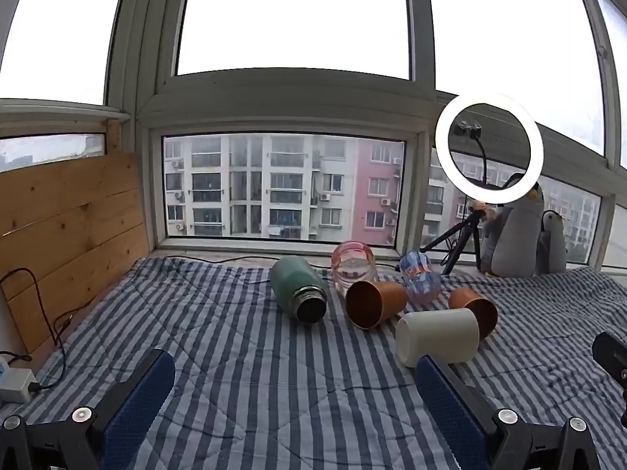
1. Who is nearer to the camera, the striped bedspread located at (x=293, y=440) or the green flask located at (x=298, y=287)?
striped bedspread
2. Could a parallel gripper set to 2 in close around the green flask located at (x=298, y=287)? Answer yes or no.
No.
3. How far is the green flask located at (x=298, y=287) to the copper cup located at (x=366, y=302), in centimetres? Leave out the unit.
11.3
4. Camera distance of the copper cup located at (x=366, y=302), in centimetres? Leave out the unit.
45.0
